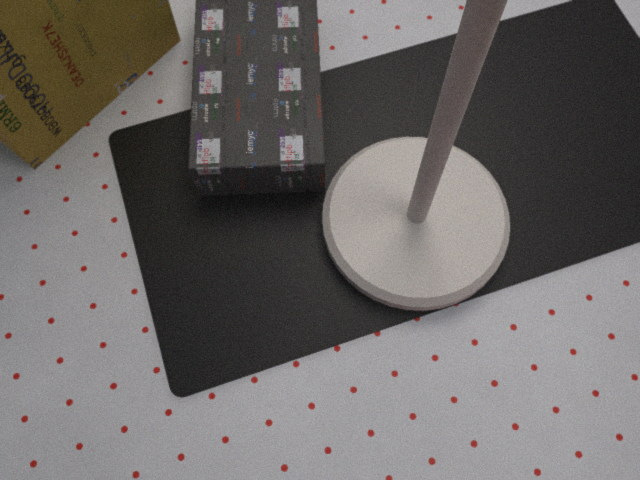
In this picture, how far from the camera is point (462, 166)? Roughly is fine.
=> 459mm
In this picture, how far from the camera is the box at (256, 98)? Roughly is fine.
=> 454mm
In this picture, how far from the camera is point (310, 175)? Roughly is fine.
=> 448mm
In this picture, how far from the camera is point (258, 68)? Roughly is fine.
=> 464mm
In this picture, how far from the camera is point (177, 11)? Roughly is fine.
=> 541mm
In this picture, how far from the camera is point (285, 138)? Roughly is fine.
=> 441mm
